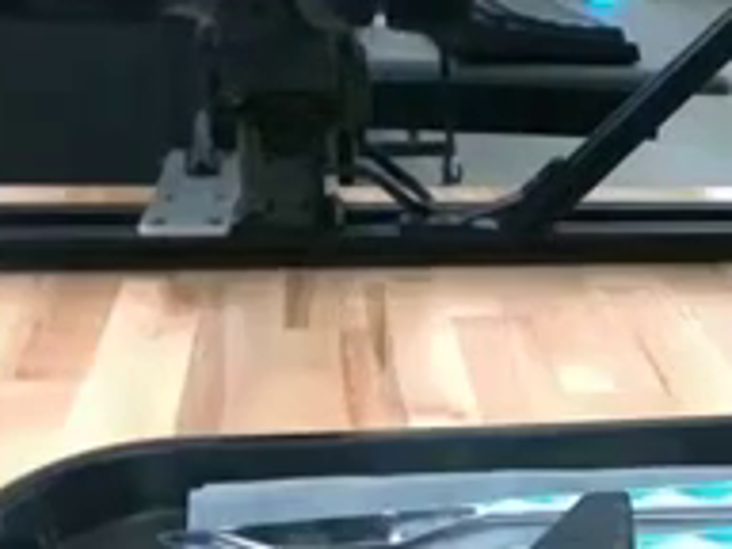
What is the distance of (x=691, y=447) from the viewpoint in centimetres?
49.1

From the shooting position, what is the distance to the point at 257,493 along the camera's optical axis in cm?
46.9

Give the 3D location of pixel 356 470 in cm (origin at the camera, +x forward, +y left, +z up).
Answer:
(49.2, 0.2, -7.7)

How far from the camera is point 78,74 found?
8.044 feet

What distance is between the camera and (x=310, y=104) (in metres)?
0.726

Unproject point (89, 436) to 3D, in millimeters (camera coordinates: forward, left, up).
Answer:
(546, 111, -68)

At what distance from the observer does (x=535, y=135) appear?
1012mm

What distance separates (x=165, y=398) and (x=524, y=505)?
21.0 centimetres

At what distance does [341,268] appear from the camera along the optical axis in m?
0.741

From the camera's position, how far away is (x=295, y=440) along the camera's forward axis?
499mm

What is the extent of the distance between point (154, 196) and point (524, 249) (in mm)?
231

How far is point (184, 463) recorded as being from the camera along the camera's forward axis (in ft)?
1.620

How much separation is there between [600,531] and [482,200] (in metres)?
0.706

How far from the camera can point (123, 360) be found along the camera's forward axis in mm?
618

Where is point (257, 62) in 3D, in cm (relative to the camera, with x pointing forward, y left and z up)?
(70.9, 5.5, 11.5)
